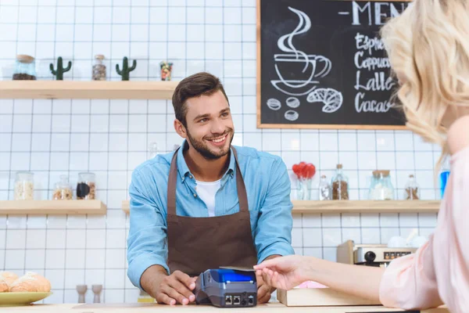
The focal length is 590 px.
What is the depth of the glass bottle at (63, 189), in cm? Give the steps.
Opposite edges: (62, 175), (62, 200)
True size ≈ 14.7 cm
Size in pixels = 200 − 175 = 25 px
Depth = focal length × true size / size in pixels = 590 × 14.7 / 25 = 346.9 cm
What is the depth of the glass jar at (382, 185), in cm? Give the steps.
Opposite edges: (381, 169), (381, 200)
True size ≈ 18.6 cm
Size in pixels = 200 − 169 = 31 px
Depth = focal length × true size / size in pixels = 590 × 18.6 / 31 = 354.0 cm
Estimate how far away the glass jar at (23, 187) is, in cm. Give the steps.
Opposite edges: (23, 171), (23, 199)
True size ≈ 17.2 cm
Size in pixels = 199 − 171 = 28 px
Depth = focal length × true size / size in pixels = 590 × 17.2 / 28 = 362.4 cm
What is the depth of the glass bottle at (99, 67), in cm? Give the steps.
Opposite edges: (99, 54), (99, 80)
True size ≈ 16.3 cm
Size in pixels = 80 − 54 = 26 px
Depth = focal length × true size / size in pixels = 590 × 16.3 / 26 = 369.9 cm
